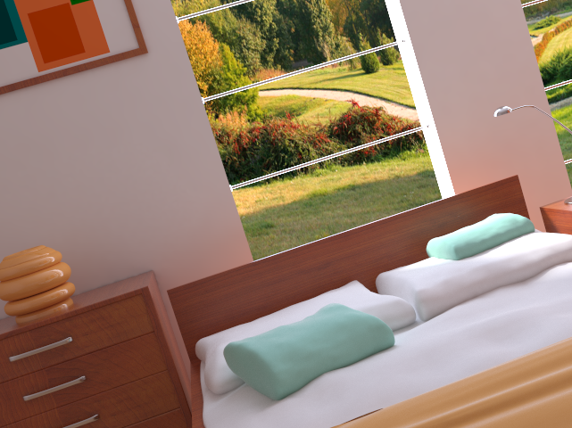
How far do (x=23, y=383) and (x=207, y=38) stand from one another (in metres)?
3.02

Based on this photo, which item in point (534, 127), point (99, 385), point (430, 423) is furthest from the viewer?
point (534, 127)

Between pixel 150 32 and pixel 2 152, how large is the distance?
0.73 meters

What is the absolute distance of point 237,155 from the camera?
17.2ft

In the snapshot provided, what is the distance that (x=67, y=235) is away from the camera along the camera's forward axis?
3124mm

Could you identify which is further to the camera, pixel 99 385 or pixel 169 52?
pixel 169 52

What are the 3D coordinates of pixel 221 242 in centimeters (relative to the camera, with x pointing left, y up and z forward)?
(26, -12, 320)

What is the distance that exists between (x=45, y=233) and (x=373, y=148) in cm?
278

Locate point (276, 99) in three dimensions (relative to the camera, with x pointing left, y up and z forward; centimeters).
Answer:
(6, 76, 528)

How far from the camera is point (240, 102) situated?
524cm

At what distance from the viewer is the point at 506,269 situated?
8.20 feet

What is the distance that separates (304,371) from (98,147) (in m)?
1.43

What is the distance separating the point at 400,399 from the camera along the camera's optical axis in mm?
1868

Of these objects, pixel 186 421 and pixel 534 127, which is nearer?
pixel 186 421

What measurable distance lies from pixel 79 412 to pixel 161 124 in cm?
112

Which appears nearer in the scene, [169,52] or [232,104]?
[169,52]

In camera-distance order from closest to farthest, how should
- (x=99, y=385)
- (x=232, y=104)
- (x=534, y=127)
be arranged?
(x=99, y=385), (x=534, y=127), (x=232, y=104)

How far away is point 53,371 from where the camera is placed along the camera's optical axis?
2747 mm

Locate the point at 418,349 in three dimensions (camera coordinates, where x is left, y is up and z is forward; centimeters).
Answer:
(-36, -37, 212)

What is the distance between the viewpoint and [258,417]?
2.02 m

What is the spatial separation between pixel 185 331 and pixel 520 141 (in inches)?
63.3

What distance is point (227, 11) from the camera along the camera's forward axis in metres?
5.20

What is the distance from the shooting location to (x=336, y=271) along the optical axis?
301 centimetres
